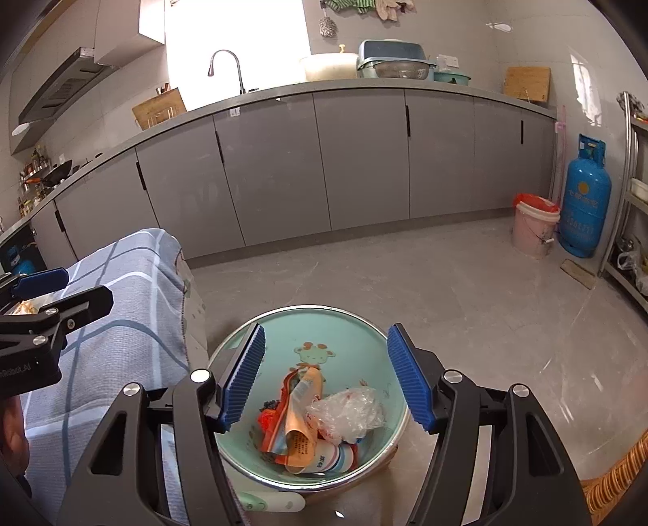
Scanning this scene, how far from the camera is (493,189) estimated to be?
1.164 metres

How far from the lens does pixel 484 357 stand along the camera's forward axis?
0.602m

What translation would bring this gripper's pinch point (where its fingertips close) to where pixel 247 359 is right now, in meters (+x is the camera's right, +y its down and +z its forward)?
(-0.032, 0.001, -0.036)

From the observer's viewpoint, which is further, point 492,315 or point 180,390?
point 492,315

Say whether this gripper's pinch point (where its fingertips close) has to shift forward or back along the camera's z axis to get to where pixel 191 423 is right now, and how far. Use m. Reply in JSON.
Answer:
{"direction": "back", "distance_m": 0.079}

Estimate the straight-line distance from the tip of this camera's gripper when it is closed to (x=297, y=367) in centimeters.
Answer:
27.5

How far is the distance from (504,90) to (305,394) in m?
2.327

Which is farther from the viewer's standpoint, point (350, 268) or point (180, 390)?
point (350, 268)

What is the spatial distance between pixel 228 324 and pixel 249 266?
0.379m

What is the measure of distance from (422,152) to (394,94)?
0.306 meters

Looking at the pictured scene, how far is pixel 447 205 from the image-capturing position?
119.5cm

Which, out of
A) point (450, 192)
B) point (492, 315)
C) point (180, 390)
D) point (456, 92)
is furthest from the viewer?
point (450, 192)

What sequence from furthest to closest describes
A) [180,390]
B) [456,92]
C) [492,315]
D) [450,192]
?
1. [450,192]
2. [456,92]
3. [492,315]
4. [180,390]

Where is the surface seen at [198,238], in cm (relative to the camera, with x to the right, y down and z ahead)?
(-62.1, -13.8, 112.2)

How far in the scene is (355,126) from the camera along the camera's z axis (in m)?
0.939

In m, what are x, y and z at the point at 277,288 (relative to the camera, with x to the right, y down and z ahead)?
(-0.193, 0.093, 1.017)

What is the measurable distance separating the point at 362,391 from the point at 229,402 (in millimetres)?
237

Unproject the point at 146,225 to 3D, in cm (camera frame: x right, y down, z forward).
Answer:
(-90.8, -20.5, 103.4)

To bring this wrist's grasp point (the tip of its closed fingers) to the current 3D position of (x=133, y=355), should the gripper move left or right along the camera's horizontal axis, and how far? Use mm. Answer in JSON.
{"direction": "left", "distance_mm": 161}

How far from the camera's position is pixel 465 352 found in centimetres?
63.6

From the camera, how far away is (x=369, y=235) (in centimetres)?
126.3

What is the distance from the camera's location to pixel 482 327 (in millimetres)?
695

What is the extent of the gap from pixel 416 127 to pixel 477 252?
64.9 centimetres

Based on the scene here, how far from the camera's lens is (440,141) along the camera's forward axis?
99.9cm

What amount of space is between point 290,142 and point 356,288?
2.157ft

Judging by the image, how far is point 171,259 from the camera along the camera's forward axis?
0.451 meters

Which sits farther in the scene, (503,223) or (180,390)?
(503,223)
